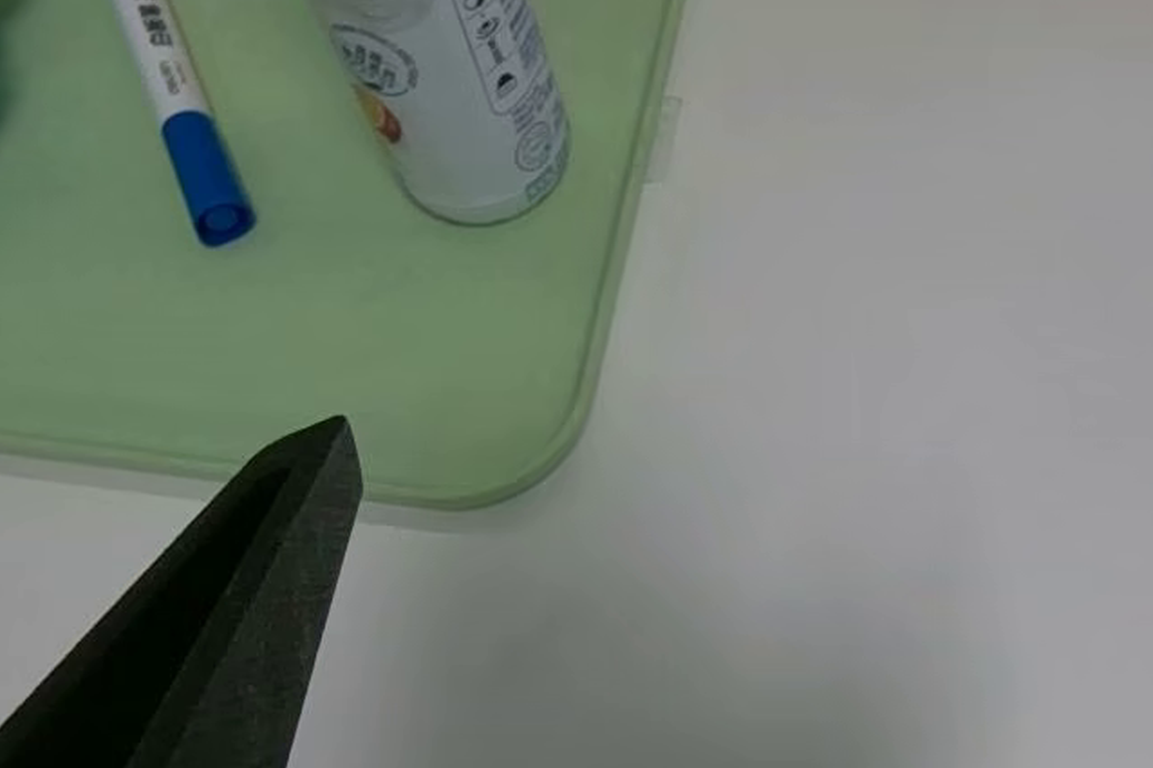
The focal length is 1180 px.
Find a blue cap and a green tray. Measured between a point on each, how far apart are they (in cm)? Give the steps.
Blue cap: at (221, 210), depth ≈ 32.7 cm
Green tray: at (44, 331), depth ≈ 32.7 cm
Difference in the image plane ≈ 6.0 cm
Depth difference = 32.7 - 32.7 = 0.0 cm
Straight-line distance = √(difference in the image plane² + depth difference²) = √(6.0² + 0.0²) = 6.0 cm
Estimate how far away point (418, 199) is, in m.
0.321
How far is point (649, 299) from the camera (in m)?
0.315
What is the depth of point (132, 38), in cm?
34.8
